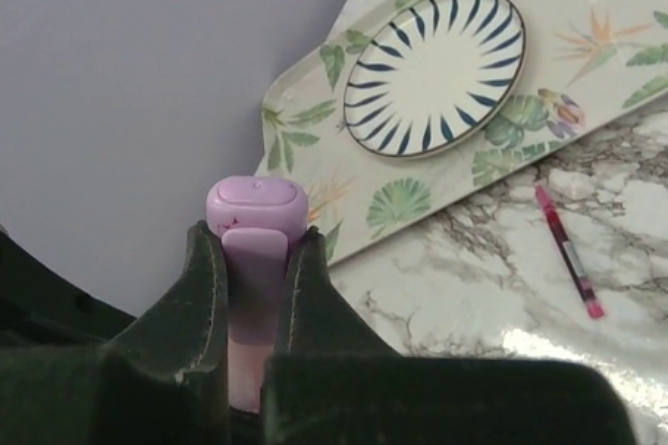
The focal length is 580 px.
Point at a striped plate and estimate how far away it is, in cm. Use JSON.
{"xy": [438, 72], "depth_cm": 58.8}
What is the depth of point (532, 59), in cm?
53.0
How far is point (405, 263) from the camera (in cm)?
52.5
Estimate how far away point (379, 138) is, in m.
0.59
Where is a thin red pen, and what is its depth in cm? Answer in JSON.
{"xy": [561, 238], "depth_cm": 43.4}
